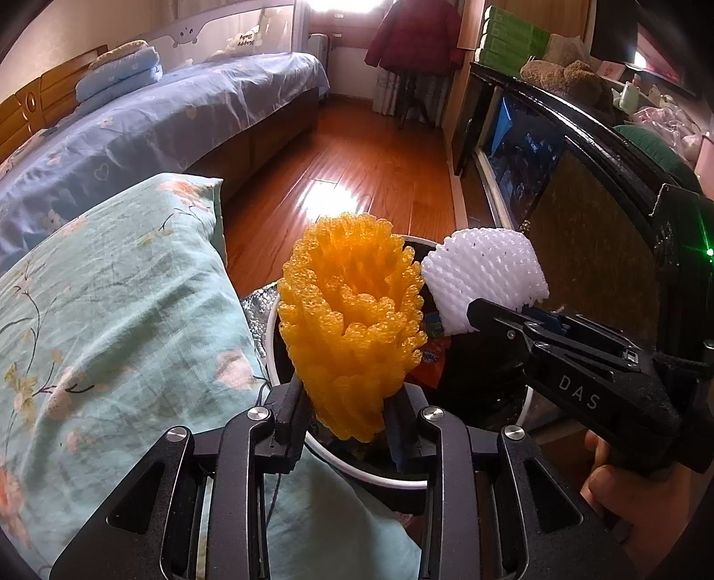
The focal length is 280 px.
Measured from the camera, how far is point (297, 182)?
1.11 m

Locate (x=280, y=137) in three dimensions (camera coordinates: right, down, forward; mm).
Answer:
(-292, -721, 1106)

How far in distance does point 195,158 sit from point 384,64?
1.69 metres

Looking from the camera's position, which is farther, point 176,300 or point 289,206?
point 289,206

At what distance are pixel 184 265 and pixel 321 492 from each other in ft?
0.57

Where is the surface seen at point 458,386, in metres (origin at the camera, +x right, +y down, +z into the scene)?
(0.114, 0.092, 0.244)

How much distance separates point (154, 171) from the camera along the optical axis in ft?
1.61

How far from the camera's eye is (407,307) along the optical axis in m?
0.08

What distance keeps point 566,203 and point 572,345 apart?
33.5 centimetres

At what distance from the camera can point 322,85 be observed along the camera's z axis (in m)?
1.26

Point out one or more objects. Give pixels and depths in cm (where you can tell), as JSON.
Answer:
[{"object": "orange foam fruit net", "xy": [353, 321]}, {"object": "teal floral pillow", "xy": [112, 321], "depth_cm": 14.3}, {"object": "white net", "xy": [484, 277]}, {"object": "white-rimmed trash bin", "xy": [272, 321]}, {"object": "dark cabinet", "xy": [594, 250]}]

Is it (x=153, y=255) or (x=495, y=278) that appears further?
(x=153, y=255)

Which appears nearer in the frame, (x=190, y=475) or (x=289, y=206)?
(x=190, y=475)

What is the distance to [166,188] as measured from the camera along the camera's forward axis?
23.8cm

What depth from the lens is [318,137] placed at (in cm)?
145.0

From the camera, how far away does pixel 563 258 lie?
29.2 cm

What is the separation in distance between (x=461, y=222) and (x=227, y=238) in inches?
33.20

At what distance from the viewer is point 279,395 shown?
0.296 feet
